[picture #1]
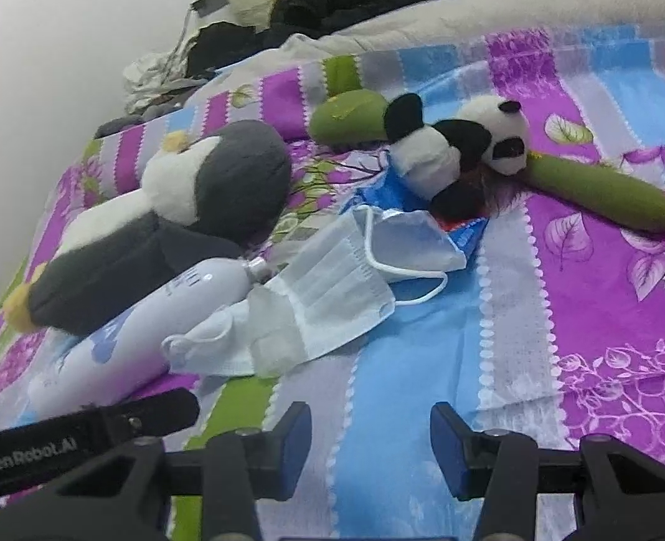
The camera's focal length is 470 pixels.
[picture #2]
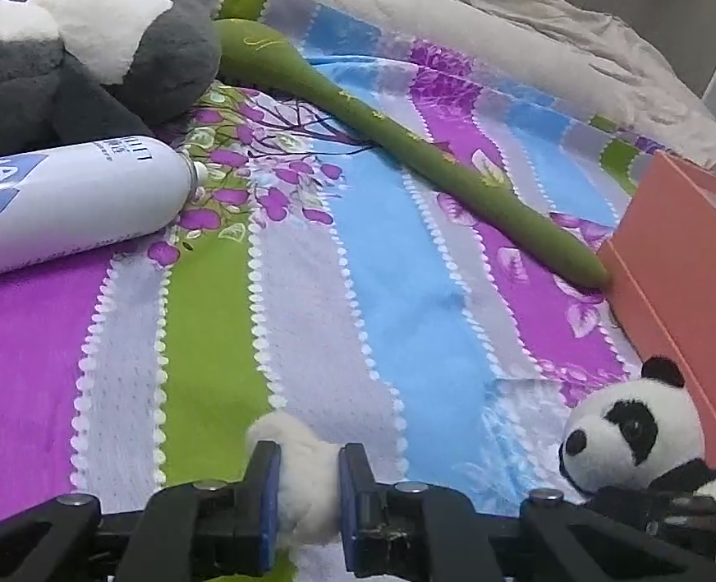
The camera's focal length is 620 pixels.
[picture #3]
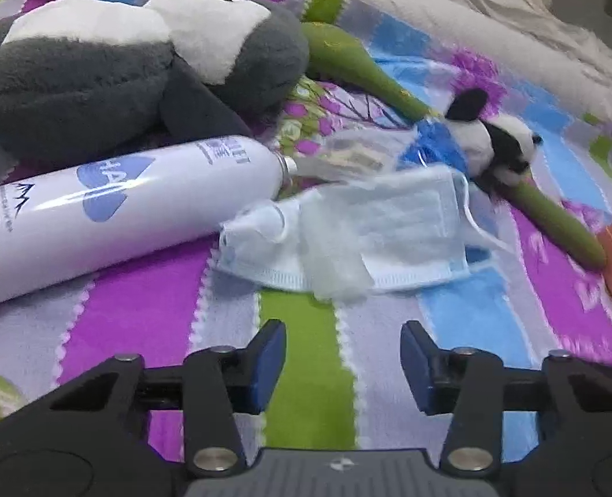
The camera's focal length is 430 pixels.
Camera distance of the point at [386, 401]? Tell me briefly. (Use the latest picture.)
The camera is 0.211 metres from the point at [386, 401].
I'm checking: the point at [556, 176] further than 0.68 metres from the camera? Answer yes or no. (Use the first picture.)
no
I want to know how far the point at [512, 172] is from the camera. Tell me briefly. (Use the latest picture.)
0.357 metres from the camera.
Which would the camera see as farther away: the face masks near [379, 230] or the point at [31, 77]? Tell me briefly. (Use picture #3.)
The face masks near [379, 230] is the more distant one.
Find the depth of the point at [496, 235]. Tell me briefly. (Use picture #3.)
I'd say 0.311 metres.
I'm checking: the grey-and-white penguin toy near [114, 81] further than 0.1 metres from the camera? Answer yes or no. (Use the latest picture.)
yes
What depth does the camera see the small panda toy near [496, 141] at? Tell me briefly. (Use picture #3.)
Depth: 0.337 metres.
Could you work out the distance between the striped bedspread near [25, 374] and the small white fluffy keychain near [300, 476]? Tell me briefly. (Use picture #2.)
0.157 metres
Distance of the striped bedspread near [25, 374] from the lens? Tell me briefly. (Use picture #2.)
I'd estimate 0.229 metres.
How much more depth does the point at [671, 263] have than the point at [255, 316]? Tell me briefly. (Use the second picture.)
The point at [671, 263] is 0.076 metres farther back.
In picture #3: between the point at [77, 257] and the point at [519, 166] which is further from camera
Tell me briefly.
It would be the point at [519, 166].
